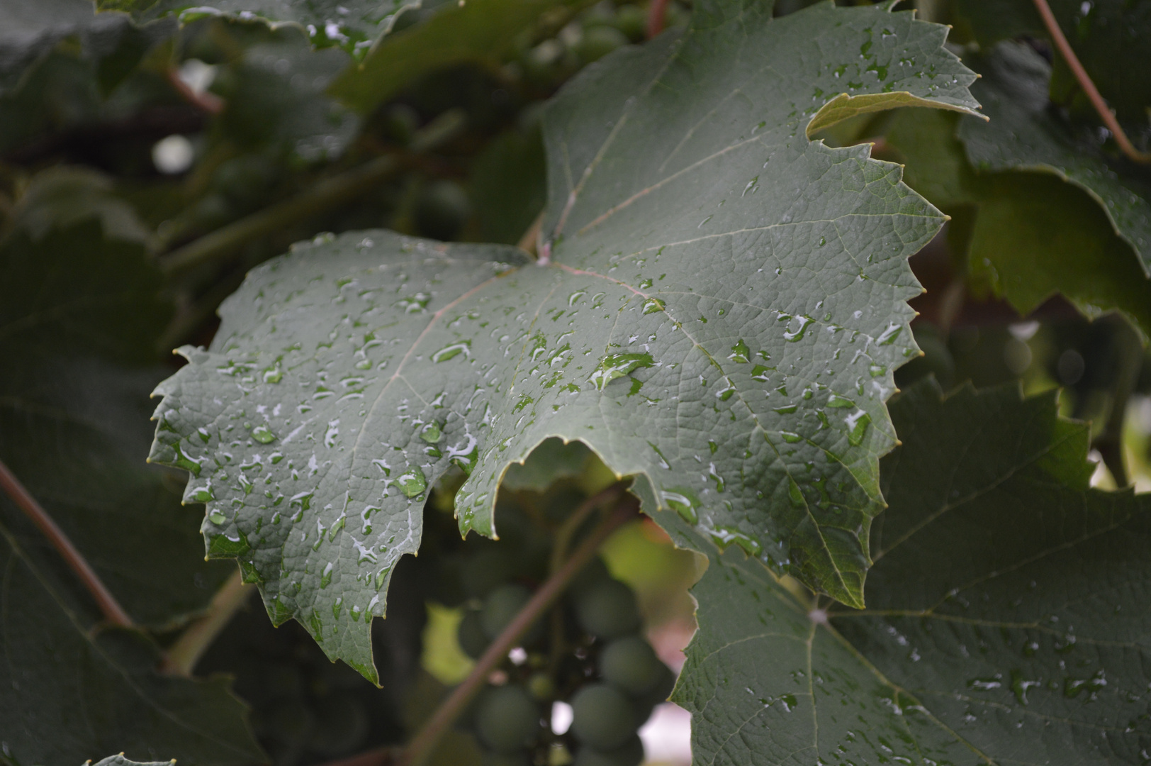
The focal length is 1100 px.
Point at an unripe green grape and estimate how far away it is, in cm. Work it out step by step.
Position in the image: (608, 609)
Endpoints: (575, 606), (639, 614)
Span in pixels = sqrt((639 - 575)^2 + (614 - 606)^2) = 64 px
True span: about 1.3 cm
Depth = focal length * true span / span in pixels = 1100 * 1.3 / 64 = 22.3 cm
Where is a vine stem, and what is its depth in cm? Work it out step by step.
Position in the image: (307, 199)
Endpoints: (165, 271), (464, 123)
Span in pixels = sqrt((464 - 165)^2 + (271 - 123)^2) = 334 px
True span: about 8.3 cm
Depth = focal length * true span / span in pixels = 1100 * 8.3 / 334 = 27.3 cm
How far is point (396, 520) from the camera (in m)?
0.166
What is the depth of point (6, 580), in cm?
20.5
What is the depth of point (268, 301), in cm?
19.8
